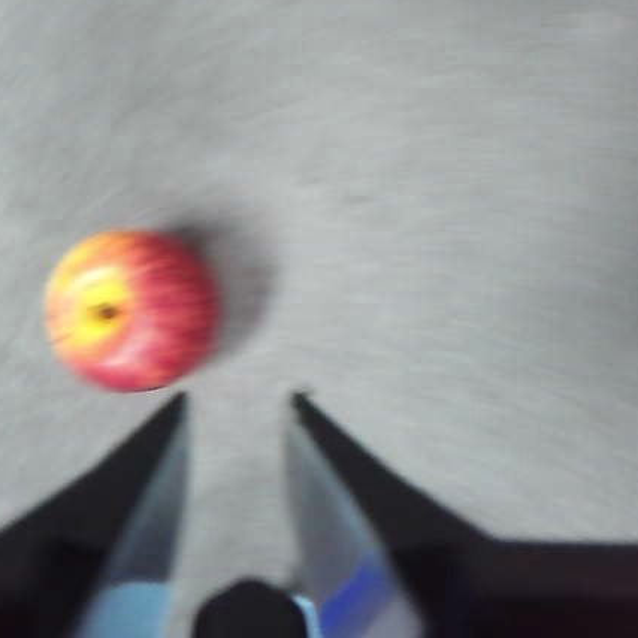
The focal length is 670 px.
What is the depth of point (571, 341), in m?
0.28
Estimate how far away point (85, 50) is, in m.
0.38
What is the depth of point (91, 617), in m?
0.07
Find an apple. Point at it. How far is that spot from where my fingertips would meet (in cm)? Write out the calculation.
Where the fingertips would meet: pixel (241, 407), depth ≈ 13.4 cm
Apple: pixel (129, 295), depth ≈ 28.2 cm
Ahead = object depth - fingertip depth = 28.2 - 13.4 = 14.8 cm
Right of the fingertips ≈ -4.7 cm
Down from the fingertips ≈ -1.8 cm
Straight-line distance = √(ahead² + right² + down²) = √(14.8² + (-4.7)² + (-1.8)²) = 15.6 cm
